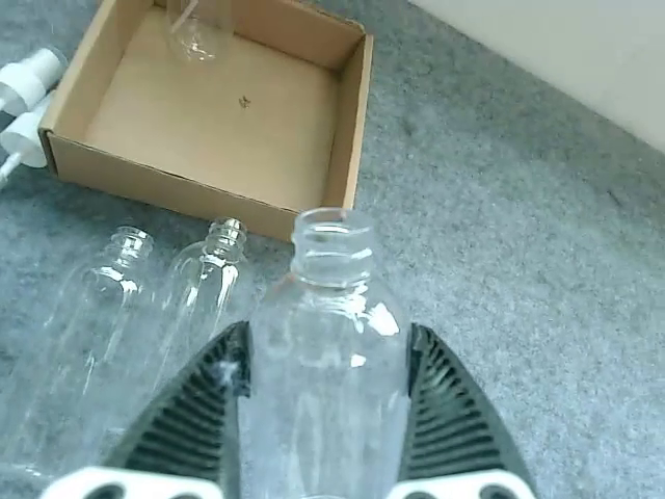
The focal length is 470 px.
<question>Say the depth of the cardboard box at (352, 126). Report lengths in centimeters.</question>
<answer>around 28.9 centimeters</answer>
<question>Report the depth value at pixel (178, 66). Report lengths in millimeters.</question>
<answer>around 301 millimeters</answer>
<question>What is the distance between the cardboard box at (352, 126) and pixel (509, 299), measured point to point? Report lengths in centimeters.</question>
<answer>around 16.1 centimeters</answer>
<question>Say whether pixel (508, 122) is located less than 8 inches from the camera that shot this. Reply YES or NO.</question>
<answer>NO</answer>
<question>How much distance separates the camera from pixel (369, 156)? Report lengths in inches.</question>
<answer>around 13.1 inches</answer>
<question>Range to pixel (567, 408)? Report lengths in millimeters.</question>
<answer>around 308 millimeters</answer>
